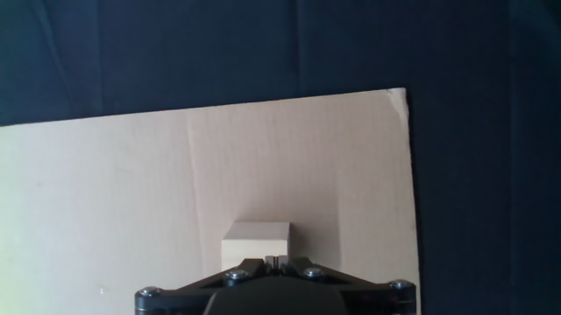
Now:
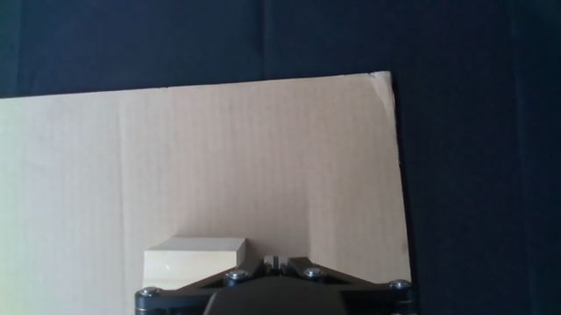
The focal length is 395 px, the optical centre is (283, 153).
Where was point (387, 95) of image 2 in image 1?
[402, 108]
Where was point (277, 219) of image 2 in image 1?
[313, 208]
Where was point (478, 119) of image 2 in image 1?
[477, 125]
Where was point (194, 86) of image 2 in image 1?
[244, 103]
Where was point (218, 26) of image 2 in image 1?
[261, 52]
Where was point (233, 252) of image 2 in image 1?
[284, 240]
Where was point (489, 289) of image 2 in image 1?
[479, 258]
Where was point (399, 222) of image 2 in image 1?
[409, 209]
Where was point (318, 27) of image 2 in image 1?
[345, 50]
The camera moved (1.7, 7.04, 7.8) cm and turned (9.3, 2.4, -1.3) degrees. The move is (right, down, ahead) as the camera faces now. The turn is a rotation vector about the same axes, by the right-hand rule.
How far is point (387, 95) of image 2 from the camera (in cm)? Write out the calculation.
Same point in image 1: (402, 108)
Lens distortion: small
With the camera's turn undone = (402, 108) rotated by (-9.3, -2.4, 1.3) degrees = (384, 175)
Shift in y = 175 - 95 = 80 px
Pixels from centre = 175 - 153 = 22 px
Depth = (focal length * move down - pixels from centre * move ahead) / shift = (395 * 7.04 - 22 * 7.8) / 80 = (2780.8 - 171.6) / 80 = 2609.2 / 80 = 32.6 cm
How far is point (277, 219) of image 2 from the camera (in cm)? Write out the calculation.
Same point in image 1: (313, 208)
Lens distortion: small
With the camera's turn undone = (313, 208) rotated by (-9.3, -2.4, 1.3) degrees = (295, 276)
Shift in y = 276 - 219 = 57 px
Pixels from centre = 276 - 153 = 123 px
Depth = (focal length * move down - pixels from centre * move ahead) / shift = (395 * 7.04 - 123 * 7.8) / 57 = (2780.8 - 959.4) / 57 = 1821.4 / 57 = 32.0 cm
